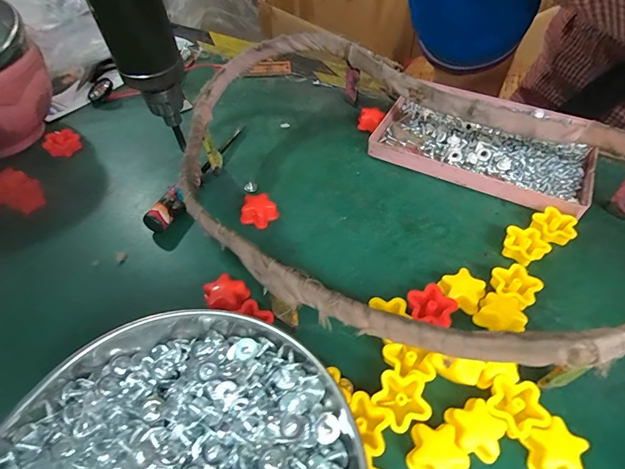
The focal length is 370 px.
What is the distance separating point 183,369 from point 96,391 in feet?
0.11

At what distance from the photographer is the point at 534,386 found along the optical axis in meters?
0.18

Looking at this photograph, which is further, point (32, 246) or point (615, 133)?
point (32, 246)

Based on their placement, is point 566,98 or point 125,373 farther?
point 566,98

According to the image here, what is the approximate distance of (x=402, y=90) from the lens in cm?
28.2

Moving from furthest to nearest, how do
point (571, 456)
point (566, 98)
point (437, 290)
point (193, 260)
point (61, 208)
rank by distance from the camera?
point (566, 98)
point (61, 208)
point (193, 260)
point (437, 290)
point (571, 456)

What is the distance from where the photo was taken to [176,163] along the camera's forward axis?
310mm

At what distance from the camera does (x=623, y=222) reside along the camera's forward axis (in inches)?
10.12

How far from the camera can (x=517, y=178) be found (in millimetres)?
279

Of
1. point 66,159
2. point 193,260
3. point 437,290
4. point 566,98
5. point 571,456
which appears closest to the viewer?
point 571,456

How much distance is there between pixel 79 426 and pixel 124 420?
0.050 feet

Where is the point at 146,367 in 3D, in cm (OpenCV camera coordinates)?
(-7.1, 5.8, 16.2)

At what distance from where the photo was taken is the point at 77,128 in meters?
0.34

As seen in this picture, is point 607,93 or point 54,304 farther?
point 607,93

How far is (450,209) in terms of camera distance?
0.27 m

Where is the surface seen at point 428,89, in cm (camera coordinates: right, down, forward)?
(8.5, -10.6, 26.9)

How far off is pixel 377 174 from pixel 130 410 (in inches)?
8.87

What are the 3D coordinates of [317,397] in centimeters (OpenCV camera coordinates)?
(0.2, 6.4, 14.6)

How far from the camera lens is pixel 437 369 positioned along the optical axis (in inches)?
7.19

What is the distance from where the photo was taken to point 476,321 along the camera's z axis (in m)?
0.21

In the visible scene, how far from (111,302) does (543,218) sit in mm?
285

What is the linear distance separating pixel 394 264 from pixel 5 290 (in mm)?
247

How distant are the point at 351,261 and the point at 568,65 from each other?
1.046ft
